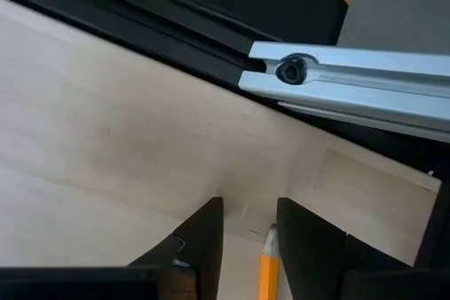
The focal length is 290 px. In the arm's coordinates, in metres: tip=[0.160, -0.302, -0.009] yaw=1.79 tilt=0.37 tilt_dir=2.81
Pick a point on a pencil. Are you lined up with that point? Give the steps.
Pencil: pixel (269, 258)
Where the gripper would land: (250, 208)
Error right in the image ~ 0.009 m
Error up in the image ~ -0.021 m
Image right, in the arm's axes = (cos(yaw), sin(yaw)) = (cos(1.79), sin(1.79)) = (-0.217, 0.976)
Image up, in the arm's axes = (-sin(yaw), cos(yaw)) = (-0.976, -0.217)
Move = error right * image right + error up * image up = 0.009 * (-0.217, 0.976) + (-0.021) * (-0.976, -0.217) = (0.019, 0.013) m
New position = tip + move = (0.160, -0.302) + (0.019, 0.013) = (0.179, -0.289) m
Length of the move = sqrt(0.019**2 + 0.013**2) = 0.023 m
Lined up (within 0.02 m)? 0.023 >= 0.02, so no
